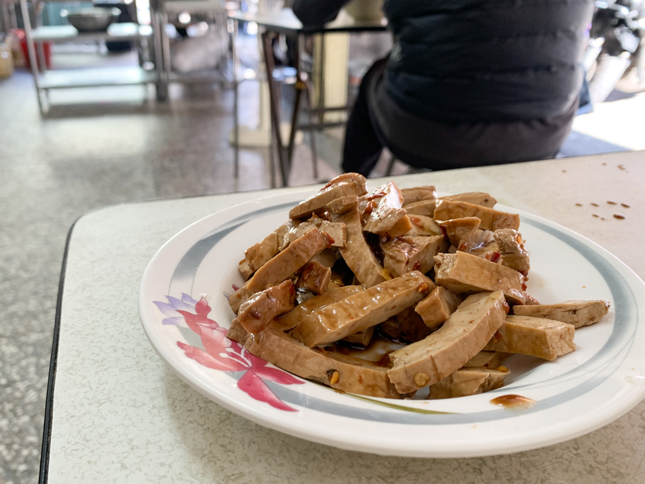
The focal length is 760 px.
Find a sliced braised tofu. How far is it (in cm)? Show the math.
Pixel: (321, 365)
Edges: (246, 339), (400, 395)
Span in pixels = sqrt((400 - 246)^2 + (395 - 339)^2) = 164 px
True span: about 6.6 cm
Depth = focal length * true span / span in pixels = 760 * 6.6 / 164 = 30.6 cm
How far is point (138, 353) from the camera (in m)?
0.338
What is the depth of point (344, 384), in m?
0.303
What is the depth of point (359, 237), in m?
0.340
